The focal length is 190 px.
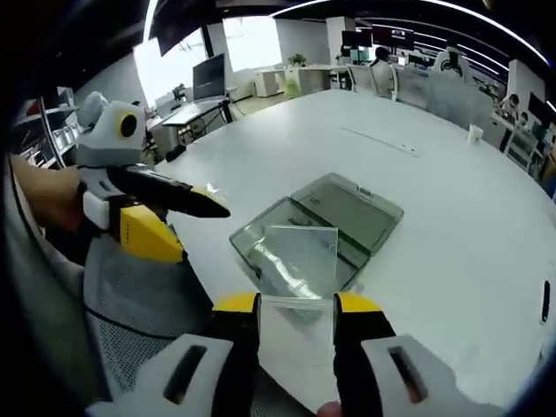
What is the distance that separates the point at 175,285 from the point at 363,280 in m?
0.289

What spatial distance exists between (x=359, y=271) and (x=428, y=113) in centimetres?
117.0

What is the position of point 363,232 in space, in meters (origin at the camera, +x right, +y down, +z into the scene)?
(0.123, 0.035, 0.250)

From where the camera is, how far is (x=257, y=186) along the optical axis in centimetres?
40.9

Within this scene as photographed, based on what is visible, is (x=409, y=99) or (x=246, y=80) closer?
(x=409, y=99)

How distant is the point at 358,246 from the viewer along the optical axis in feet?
0.732

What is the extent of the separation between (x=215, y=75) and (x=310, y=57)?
5.322 metres

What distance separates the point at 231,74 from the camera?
3.676 m

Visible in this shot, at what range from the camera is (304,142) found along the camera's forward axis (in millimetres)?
523

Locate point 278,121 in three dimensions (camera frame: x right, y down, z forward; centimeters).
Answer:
(0.0, -35.1, 69.7)

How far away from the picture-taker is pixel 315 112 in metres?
0.718

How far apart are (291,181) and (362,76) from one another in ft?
7.435

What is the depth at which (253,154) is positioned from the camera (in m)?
0.519

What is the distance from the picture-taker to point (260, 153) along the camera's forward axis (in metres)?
0.519

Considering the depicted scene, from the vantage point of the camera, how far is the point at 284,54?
385.5 centimetres

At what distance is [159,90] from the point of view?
2691 mm

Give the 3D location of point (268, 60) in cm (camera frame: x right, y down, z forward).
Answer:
(-32.7, -392.8, 384.3)

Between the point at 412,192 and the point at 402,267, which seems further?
the point at 412,192

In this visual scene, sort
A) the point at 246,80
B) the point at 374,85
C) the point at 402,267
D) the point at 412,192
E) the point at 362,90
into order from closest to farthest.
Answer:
the point at 402,267 → the point at 412,192 → the point at 374,85 → the point at 362,90 → the point at 246,80

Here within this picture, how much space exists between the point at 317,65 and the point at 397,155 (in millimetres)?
4998

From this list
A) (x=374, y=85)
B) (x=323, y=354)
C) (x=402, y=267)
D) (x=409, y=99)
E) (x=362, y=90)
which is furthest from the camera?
(x=362, y=90)

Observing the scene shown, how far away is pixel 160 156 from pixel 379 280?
2872 millimetres
